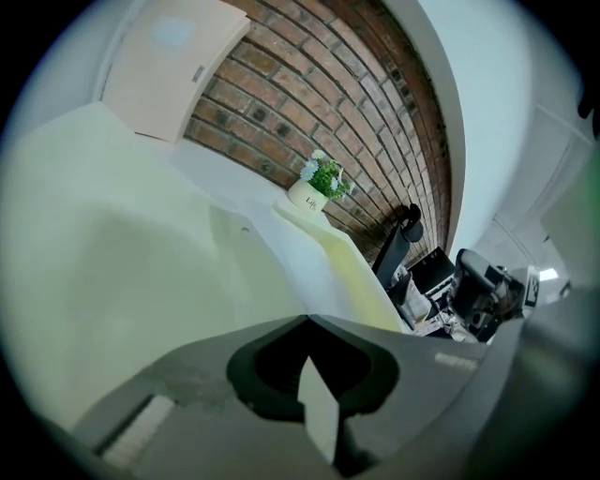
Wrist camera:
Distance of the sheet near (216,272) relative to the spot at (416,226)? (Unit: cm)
about 91.2 centimetres

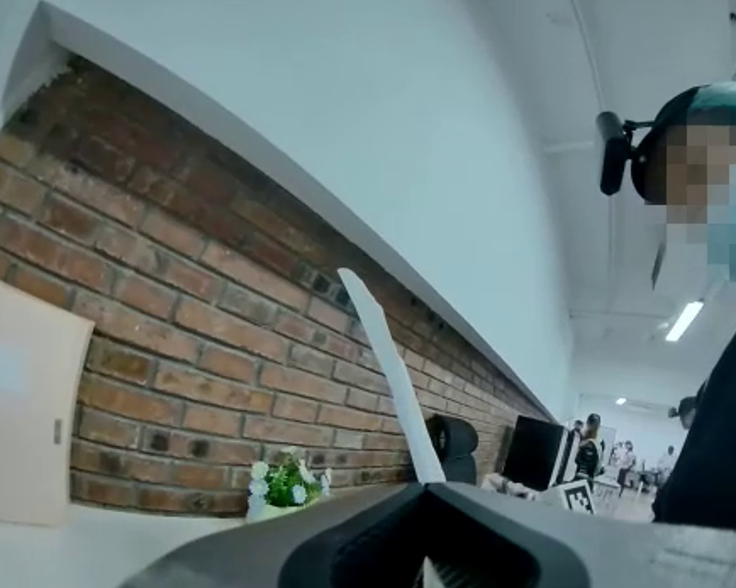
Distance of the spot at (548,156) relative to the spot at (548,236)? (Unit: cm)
about 62.1 centimetres

